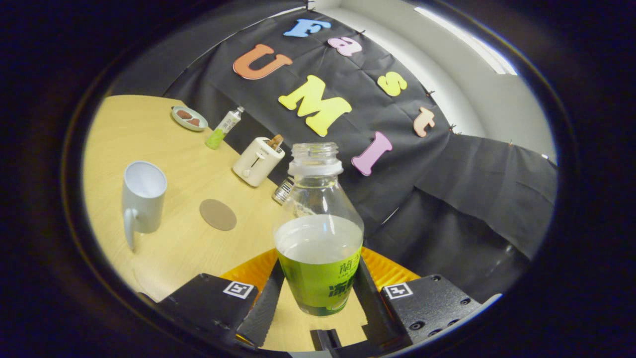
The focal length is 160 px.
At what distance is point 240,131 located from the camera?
27.84 inches

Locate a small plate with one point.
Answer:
(190,118)

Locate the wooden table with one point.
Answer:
[174,258]

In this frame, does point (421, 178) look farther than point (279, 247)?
Yes

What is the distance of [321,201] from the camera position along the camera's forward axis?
90 mm

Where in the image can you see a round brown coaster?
(217, 214)

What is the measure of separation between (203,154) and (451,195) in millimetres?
1247

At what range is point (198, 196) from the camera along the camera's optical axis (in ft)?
0.983

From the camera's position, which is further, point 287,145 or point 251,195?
point 287,145

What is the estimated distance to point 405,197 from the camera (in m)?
1.003

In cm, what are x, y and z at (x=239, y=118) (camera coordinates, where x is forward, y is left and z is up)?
(50.0, 31.3, 27.8)

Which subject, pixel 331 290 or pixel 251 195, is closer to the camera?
pixel 331 290

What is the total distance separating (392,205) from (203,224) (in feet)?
3.502

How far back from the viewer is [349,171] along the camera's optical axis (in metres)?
0.921

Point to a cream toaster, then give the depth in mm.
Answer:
(258, 160), 510 mm

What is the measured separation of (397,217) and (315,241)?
1.010 metres

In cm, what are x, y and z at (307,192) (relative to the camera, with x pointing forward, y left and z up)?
(9.1, 0.8, -0.6)

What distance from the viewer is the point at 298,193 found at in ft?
0.304

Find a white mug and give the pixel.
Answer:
[143,199]

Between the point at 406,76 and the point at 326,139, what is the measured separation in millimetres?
840

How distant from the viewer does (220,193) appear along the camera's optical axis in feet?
1.274

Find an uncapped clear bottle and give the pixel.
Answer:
(319, 233)

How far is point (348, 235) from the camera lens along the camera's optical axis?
0.285 feet
